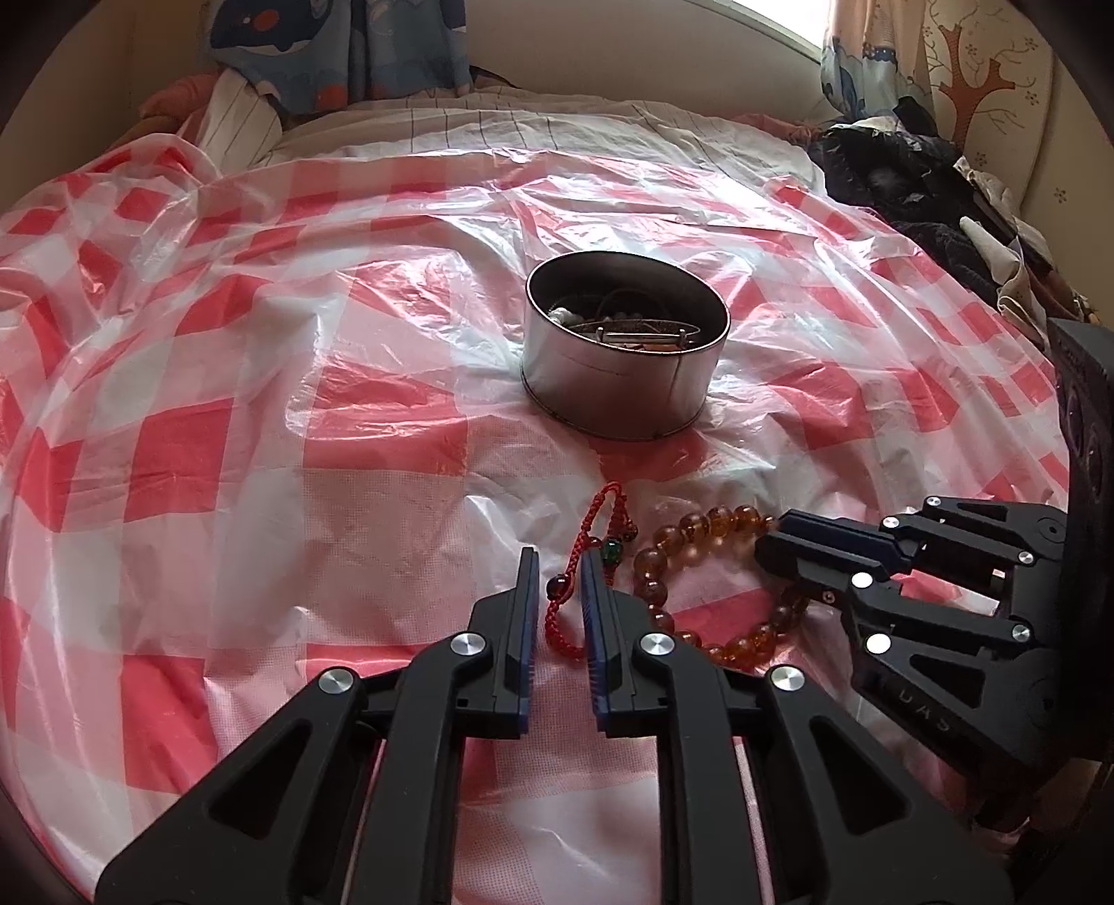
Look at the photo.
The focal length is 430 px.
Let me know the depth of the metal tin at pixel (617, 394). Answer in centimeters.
approx. 17.3 centimetres
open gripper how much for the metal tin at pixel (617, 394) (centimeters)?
approx. 8.5 centimetres
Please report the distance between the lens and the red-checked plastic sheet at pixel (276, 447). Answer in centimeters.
approx. 12.3 centimetres
